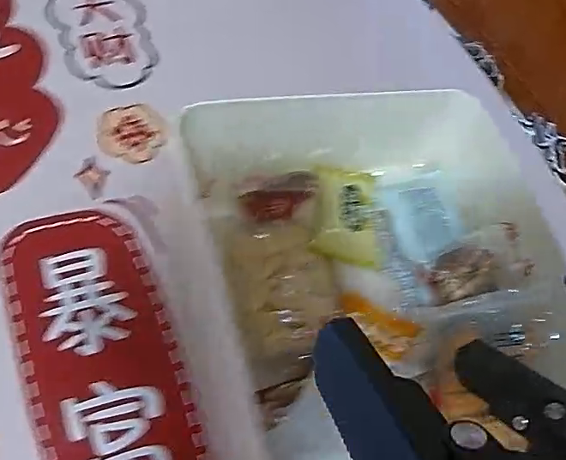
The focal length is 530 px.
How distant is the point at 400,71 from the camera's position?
51.8 centimetres

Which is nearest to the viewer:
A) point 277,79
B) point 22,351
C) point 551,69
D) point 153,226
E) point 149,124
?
point 22,351

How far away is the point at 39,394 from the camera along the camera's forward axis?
10.58 inches

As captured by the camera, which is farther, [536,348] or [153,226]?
[153,226]

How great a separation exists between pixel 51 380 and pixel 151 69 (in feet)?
0.883

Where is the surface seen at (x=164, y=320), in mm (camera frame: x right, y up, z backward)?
(-71, -56, -317)

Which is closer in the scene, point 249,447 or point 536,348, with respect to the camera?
point 249,447

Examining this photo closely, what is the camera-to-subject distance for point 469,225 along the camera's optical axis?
38.8 centimetres

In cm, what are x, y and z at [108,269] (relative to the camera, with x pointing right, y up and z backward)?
(-11.0, -2.6, -32.1)

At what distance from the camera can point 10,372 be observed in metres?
0.269

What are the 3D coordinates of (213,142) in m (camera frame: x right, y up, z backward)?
(-0.043, 0.055, -0.326)

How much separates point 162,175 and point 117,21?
18.0 centimetres

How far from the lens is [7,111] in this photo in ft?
1.169

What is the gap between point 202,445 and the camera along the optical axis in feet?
0.940

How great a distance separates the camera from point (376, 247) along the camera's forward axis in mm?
338

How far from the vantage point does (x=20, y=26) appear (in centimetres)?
40.7

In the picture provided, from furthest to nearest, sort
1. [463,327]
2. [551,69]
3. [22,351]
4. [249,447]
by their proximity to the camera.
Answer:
[551,69] > [463,327] > [22,351] > [249,447]

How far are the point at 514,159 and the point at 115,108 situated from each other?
1.006 ft

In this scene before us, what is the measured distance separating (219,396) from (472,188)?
0.246m

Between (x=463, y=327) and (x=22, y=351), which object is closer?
(x=22, y=351)

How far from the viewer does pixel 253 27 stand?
0.489m

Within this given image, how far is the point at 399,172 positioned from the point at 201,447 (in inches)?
10.29

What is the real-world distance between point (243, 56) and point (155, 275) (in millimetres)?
233
